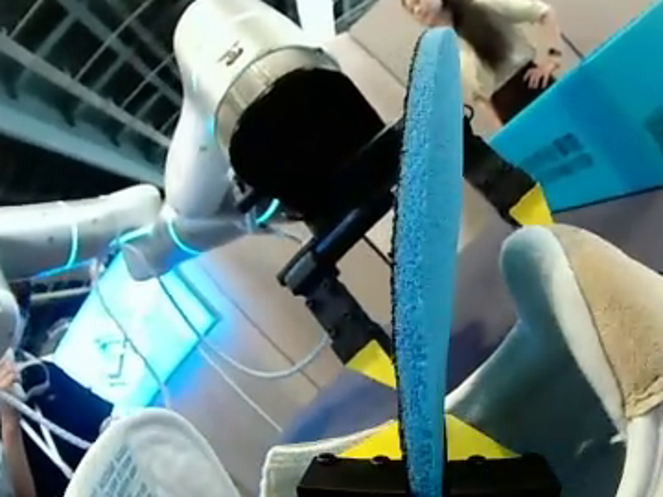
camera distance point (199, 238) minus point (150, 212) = -0.1m
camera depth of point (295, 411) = 1.9m
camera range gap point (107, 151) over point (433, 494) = 4.9m
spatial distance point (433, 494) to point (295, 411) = 2.0m
